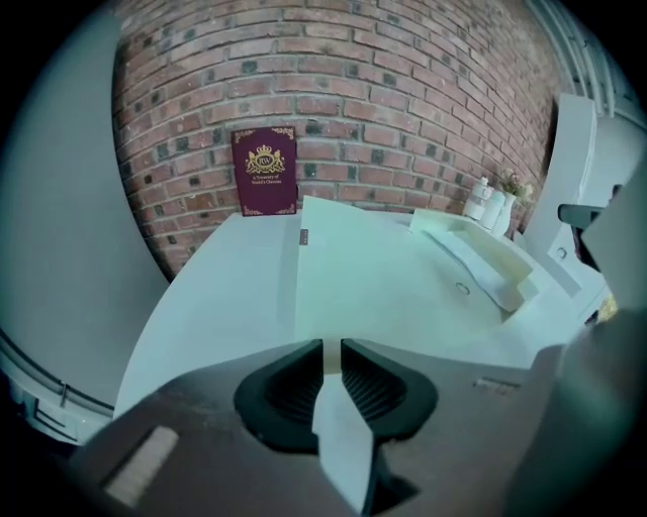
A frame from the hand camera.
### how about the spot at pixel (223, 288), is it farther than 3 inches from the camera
yes

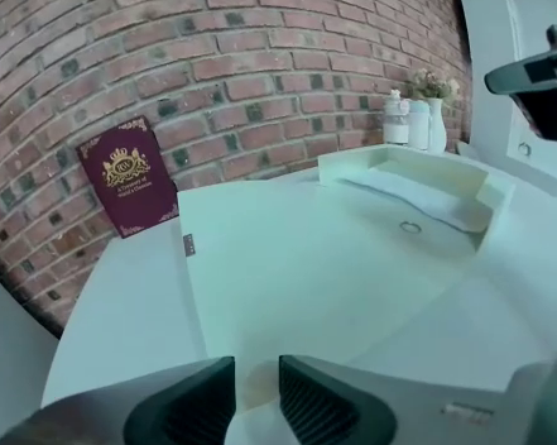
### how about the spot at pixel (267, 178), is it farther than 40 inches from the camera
no

